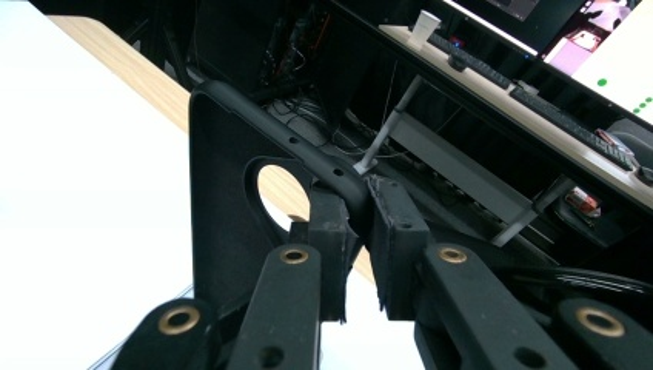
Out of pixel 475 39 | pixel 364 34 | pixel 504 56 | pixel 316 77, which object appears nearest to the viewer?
pixel 364 34

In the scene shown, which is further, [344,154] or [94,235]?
[344,154]

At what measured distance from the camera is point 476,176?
1.548 m

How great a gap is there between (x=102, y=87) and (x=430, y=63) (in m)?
0.810

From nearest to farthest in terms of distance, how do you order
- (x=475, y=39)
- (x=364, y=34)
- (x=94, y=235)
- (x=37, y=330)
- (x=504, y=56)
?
(x=37, y=330), (x=94, y=235), (x=364, y=34), (x=475, y=39), (x=504, y=56)

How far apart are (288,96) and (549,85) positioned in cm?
133.4

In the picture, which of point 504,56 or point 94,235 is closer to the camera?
point 94,235

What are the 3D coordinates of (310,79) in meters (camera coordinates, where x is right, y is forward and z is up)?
(-0.097, 2.069, 0.649)

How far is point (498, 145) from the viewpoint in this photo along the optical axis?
1.668m

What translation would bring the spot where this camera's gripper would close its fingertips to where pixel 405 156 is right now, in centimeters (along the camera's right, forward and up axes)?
(46.3, 186.8, 17.1)

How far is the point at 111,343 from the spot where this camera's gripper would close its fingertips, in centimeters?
23.9

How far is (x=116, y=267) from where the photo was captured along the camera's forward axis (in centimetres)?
28.4

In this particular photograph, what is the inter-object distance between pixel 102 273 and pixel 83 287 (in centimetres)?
1.6

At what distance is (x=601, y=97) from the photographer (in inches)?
46.69

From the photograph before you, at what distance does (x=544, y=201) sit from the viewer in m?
1.411

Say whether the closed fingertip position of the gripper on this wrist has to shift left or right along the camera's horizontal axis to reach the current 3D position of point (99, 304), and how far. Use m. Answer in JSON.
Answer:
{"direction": "left", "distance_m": 0.185}

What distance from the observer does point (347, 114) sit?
2080mm

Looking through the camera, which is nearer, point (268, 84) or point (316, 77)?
point (268, 84)

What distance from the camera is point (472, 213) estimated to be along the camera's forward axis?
192.6 cm

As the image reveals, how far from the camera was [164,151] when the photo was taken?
0.404m

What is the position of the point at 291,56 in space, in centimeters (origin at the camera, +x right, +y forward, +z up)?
(-19.3, 188.3, 72.2)

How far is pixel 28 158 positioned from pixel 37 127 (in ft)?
0.164

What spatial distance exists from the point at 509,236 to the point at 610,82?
707 mm

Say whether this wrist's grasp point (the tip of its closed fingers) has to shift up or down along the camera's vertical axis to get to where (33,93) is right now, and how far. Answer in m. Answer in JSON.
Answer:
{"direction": "up", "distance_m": 0.112}

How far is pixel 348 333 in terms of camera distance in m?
0.331

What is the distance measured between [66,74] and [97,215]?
24.1cm

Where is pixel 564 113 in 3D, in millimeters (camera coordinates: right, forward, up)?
(888, 1236, 264)
